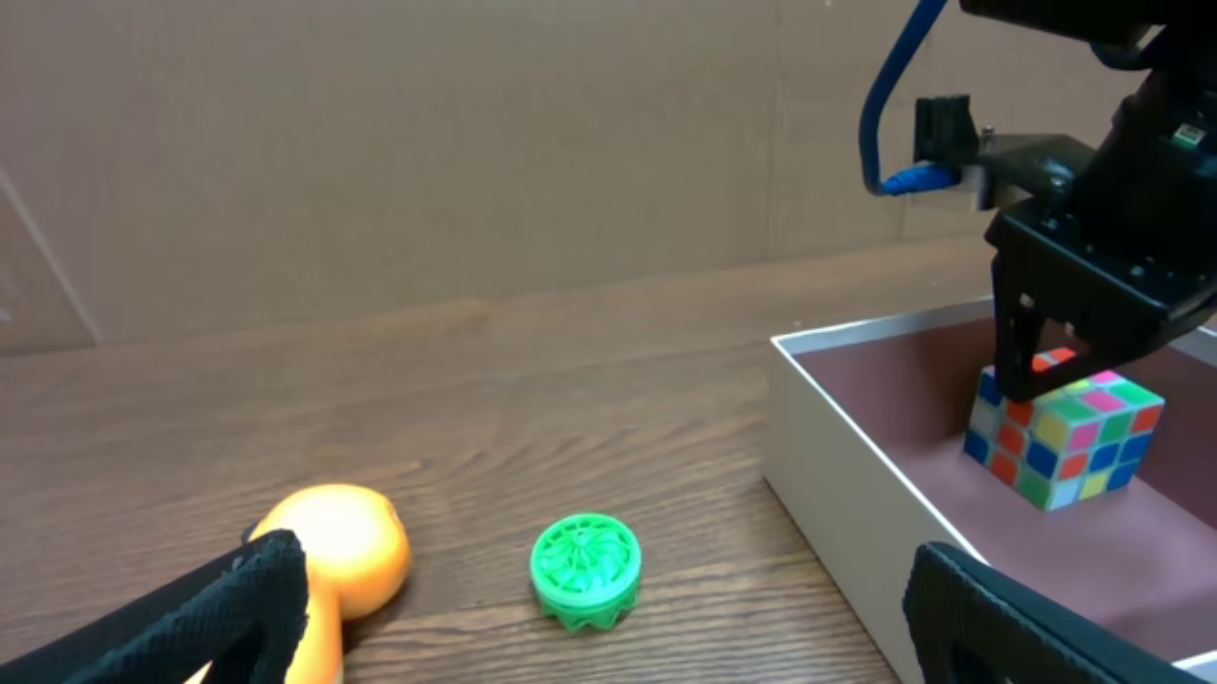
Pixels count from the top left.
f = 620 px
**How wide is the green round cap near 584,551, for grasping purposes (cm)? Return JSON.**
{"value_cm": 5}

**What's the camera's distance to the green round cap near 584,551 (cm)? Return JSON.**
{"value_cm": 28}

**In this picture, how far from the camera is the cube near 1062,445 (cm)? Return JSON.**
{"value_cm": 29}

